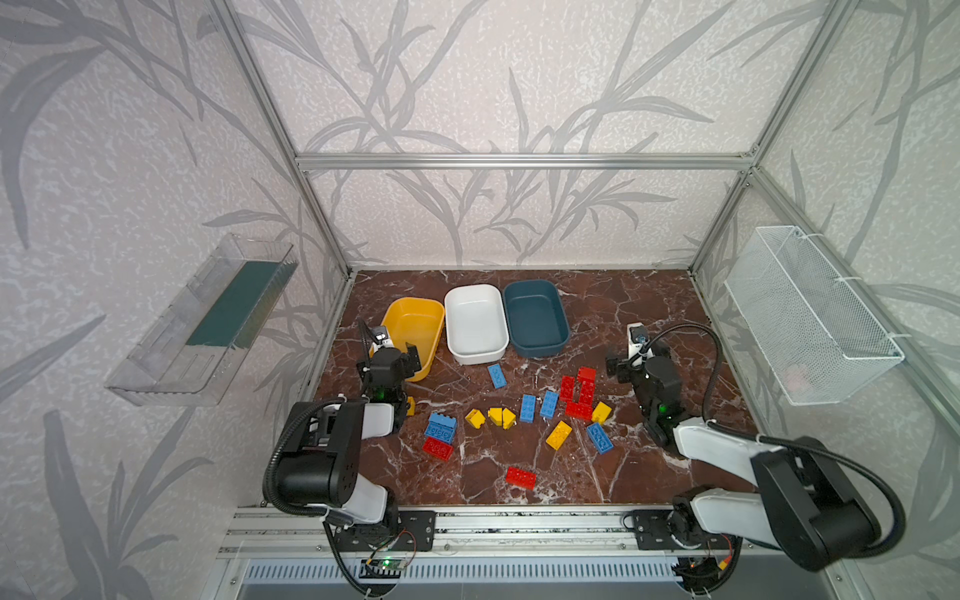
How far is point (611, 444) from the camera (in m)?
0.846
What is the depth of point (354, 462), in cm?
48.2
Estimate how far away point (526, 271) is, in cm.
123.7
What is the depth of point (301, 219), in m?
1.029
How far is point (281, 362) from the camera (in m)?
0.942
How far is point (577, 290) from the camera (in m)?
1.171
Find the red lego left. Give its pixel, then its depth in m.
(440, 449), 0.838 m
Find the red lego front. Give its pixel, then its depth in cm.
(514, 476), 80.5 cm
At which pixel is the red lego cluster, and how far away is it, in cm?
(582, 409), 90.2 cm
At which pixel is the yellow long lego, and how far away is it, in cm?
(561, 431), 87.0 cm
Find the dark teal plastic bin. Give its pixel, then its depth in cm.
(536, 313), 109.4 cm
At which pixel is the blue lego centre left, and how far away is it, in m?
(528, 402), 0.912 m
